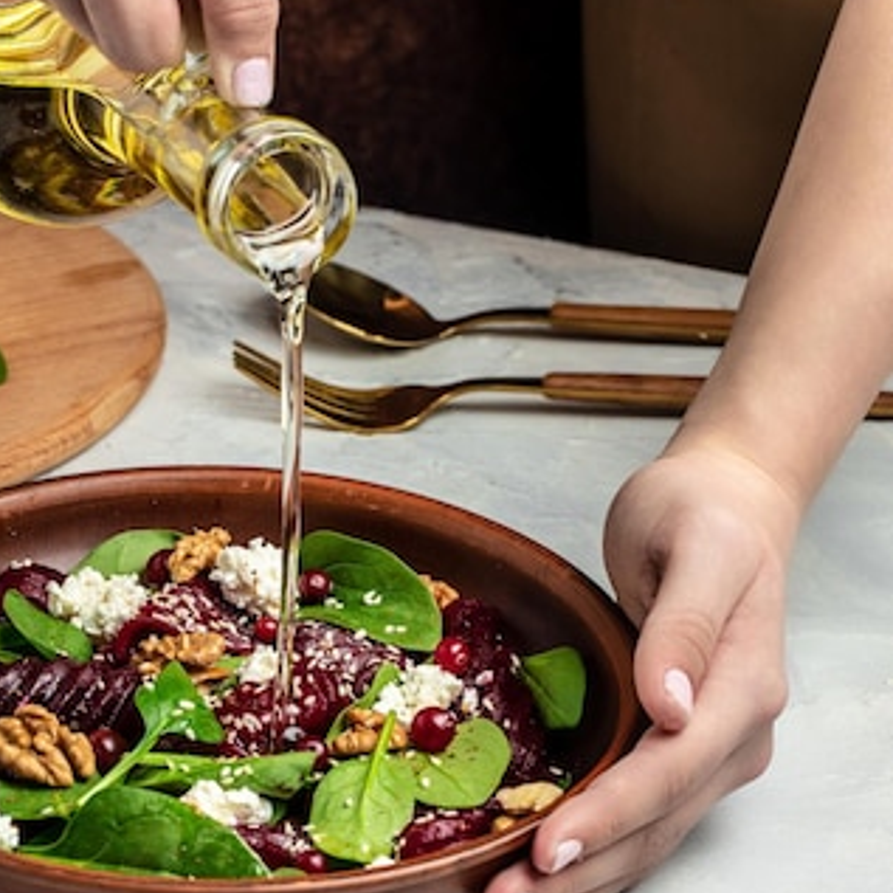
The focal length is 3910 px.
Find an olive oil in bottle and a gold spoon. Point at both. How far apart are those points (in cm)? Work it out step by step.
Olive oil in bottle: at (105, 125), depth ≈ 109.2 cm
Gold spoon: at (564, 319), depth ≈ 143.0 cm
Gap across the image ≈ 15.7 cm
Depth gap = 143.0 - 109.2 = 33.8 cm
Distance = sqrt(gap across the image^2 + depth gap^2) = sqrt(15.7^2 + 33.8^2) = 37.3 cm
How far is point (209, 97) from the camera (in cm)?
103.3
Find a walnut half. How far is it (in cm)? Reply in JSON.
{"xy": [38, 747], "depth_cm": 106.2}
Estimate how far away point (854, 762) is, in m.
1.153
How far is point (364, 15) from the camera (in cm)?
178.4
